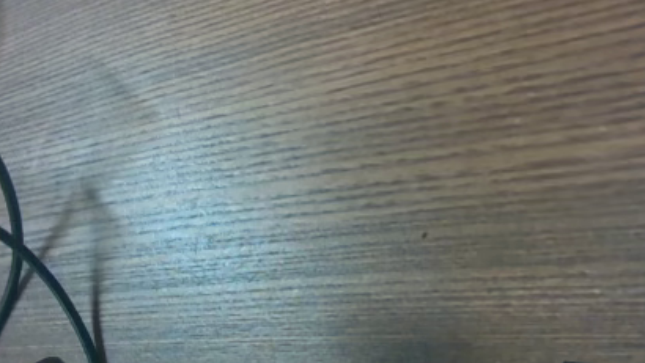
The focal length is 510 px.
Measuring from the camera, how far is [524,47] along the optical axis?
0.129 m

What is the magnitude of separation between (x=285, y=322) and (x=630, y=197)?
94 mm

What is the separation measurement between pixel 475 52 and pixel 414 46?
16 mm

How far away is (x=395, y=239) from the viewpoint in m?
0.136

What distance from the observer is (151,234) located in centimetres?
16.5

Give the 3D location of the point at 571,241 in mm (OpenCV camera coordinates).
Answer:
(60, 14, 121)

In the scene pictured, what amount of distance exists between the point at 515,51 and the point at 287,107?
64 millimetres

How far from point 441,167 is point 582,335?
0.172ft

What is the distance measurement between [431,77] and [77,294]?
5.40 inches

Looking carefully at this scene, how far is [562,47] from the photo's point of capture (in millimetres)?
126

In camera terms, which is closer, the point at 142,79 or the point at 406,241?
the point at 406,241

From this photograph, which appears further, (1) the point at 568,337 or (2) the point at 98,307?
(2) the point at 98,307

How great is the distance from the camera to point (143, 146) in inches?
6.67

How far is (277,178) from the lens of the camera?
15.1 centimetres

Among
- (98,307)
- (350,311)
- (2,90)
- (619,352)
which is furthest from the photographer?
(2,90)

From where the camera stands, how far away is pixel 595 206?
120 mm

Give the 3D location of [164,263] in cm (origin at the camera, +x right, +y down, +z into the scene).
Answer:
(-5.1, 2.6, 16.2)

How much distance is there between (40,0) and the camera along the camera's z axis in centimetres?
19.4

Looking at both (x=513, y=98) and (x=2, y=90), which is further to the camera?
(x=2, y=90)

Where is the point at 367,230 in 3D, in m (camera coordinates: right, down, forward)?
(0.012, 0.013, 0.139)

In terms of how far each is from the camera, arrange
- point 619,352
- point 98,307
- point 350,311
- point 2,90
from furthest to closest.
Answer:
point 2,90 → point 98,307 → point 350,311 → point 619,352

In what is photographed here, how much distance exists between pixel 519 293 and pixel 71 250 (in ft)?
0.480

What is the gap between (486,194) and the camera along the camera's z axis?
12.9 centimetres
